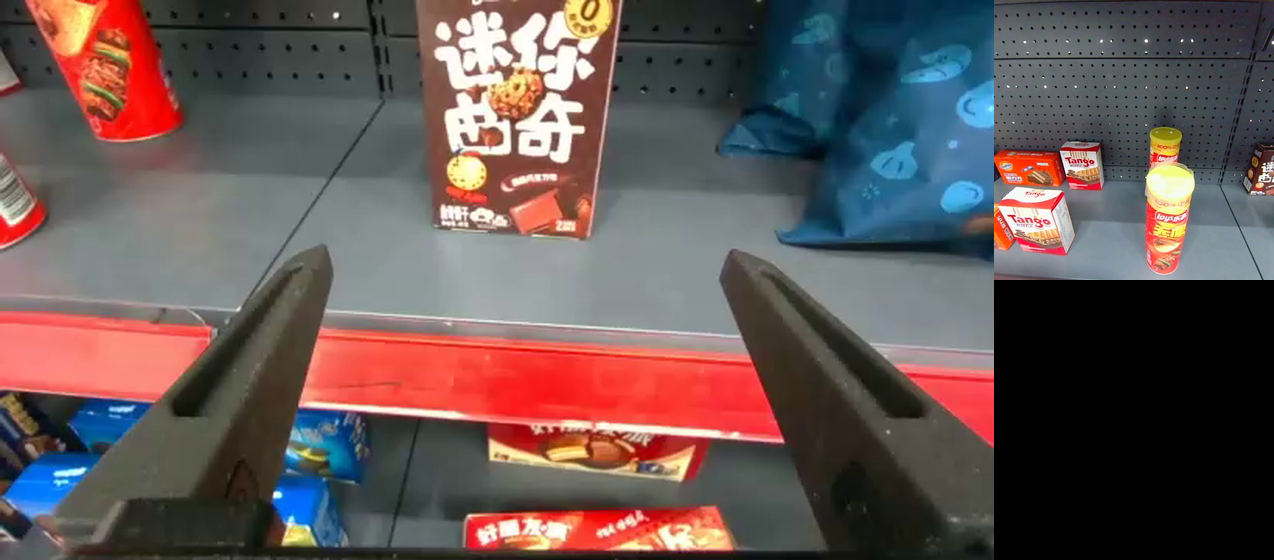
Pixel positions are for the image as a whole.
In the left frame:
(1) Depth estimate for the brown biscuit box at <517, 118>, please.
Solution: 25.8 cm
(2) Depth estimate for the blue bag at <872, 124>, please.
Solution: 27.4 cm
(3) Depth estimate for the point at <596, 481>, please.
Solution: 64.3 cm
